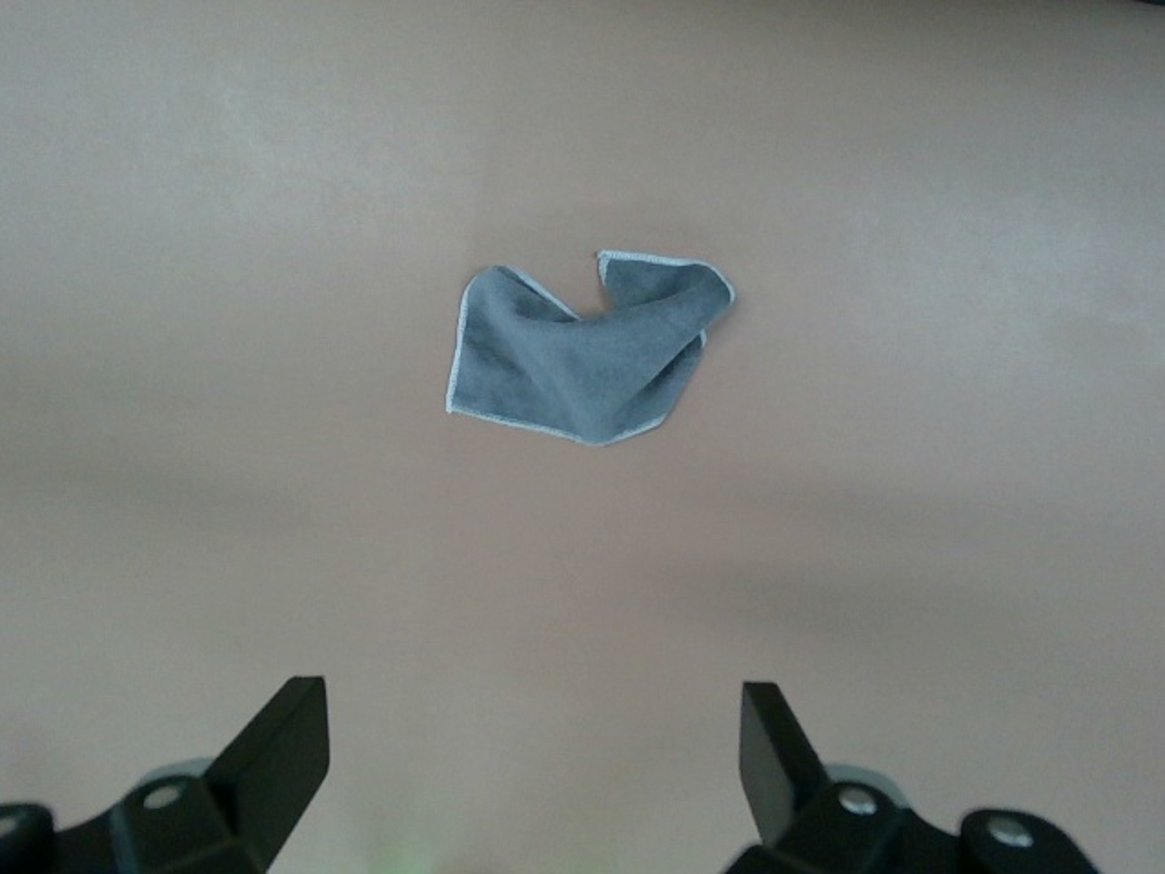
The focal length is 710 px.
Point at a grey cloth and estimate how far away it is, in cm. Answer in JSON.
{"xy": [596, 381], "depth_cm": 54.7}
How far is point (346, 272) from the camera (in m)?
0.55
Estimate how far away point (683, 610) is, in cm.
61.3
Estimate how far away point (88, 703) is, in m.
0.63
